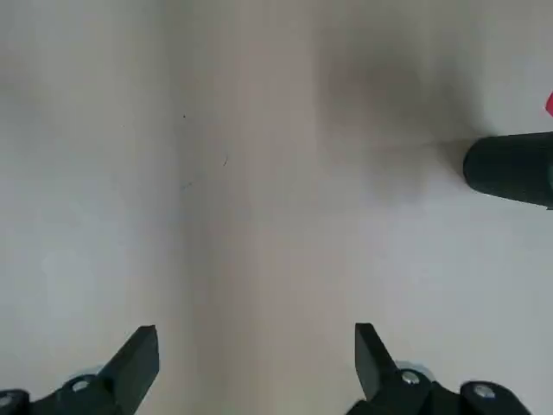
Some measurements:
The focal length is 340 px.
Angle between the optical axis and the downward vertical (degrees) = 10
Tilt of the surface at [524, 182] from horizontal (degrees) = 86
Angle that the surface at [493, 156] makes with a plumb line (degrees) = 4
